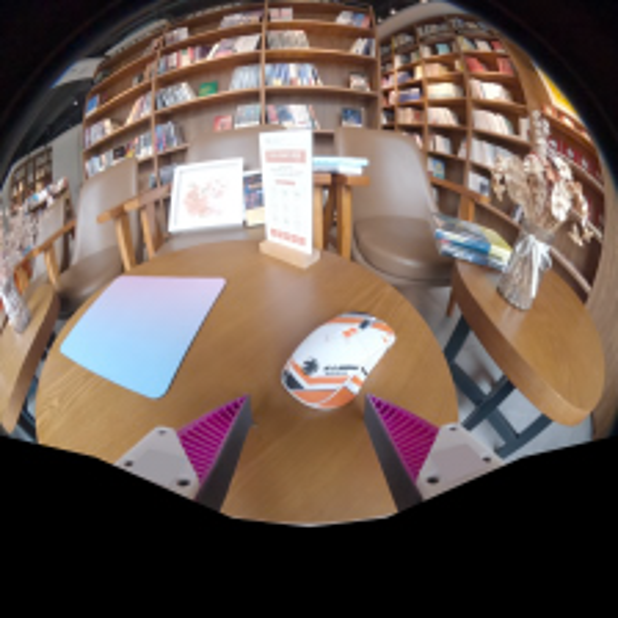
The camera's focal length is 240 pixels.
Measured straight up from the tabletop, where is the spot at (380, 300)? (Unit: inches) 0.0 inches.
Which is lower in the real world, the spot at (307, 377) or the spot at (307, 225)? The spot at (307, 377).
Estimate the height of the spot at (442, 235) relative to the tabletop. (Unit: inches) 1.4 inches.
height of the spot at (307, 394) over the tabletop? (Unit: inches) 0.7 inches.
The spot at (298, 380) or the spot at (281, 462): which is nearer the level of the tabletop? The spot at (281, 462).
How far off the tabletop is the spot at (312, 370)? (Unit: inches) 1.2 inches.
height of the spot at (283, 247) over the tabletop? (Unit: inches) 0.7 inches.
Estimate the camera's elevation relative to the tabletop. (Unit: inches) 7.7 inches.
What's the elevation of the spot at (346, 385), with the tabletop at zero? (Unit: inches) 0.7 inches.
